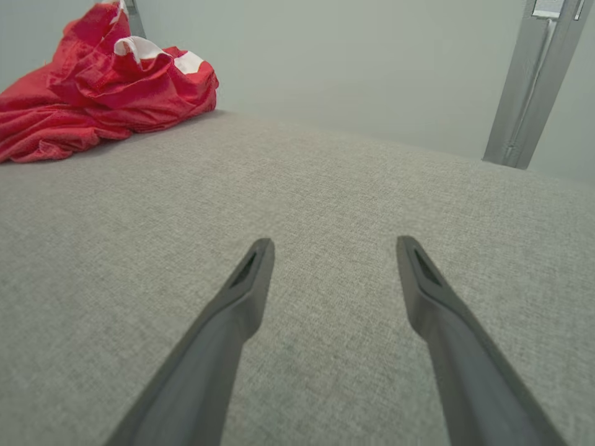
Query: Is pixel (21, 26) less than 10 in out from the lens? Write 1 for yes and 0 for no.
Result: 0
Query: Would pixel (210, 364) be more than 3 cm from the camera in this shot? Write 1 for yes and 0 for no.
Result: 1
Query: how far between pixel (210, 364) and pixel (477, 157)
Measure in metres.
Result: About 0.597 m, straight-line.
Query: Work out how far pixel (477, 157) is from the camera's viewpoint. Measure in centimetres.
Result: Approximately 52.8 cm.
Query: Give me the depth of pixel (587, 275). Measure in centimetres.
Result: The depth is 13.8 cm.
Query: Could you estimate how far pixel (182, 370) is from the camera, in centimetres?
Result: Approximately 6.3 cm.
